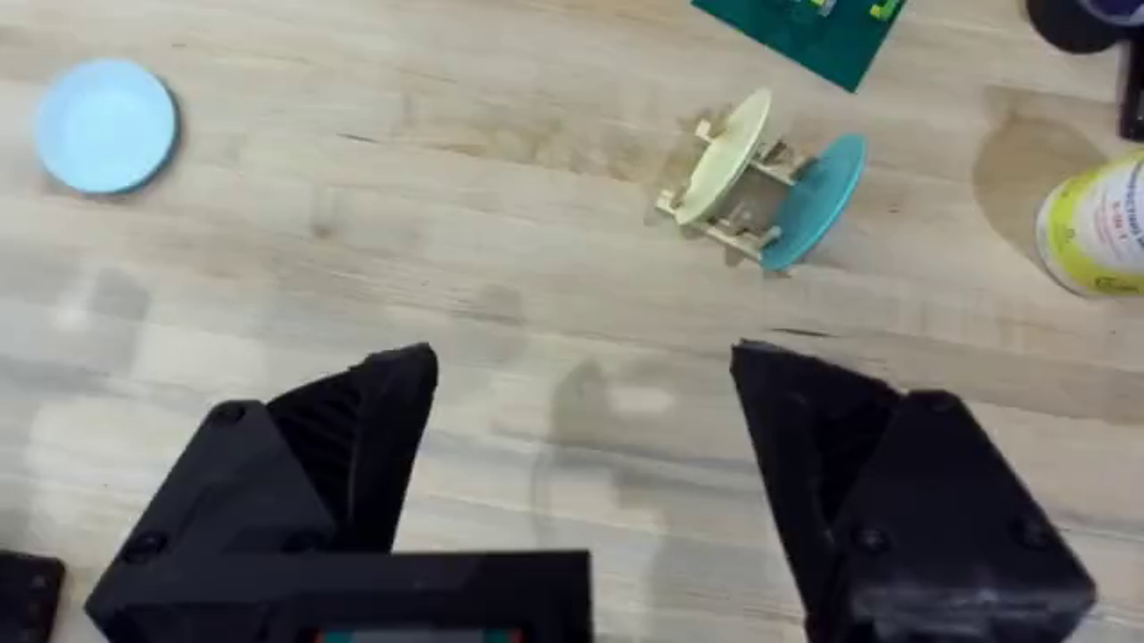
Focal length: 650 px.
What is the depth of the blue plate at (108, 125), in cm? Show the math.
True size: about 11.8 cm
Edge pixels: (107, 59), (107, 193)
Apparent size = 193 - 59 = 134 px
Distance = focal length * true size / apparent size = 650 * 11.8 / 134 = 57.2 cm
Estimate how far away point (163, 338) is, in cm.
53.5
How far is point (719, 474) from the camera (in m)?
0.53
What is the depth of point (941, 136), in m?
0.56
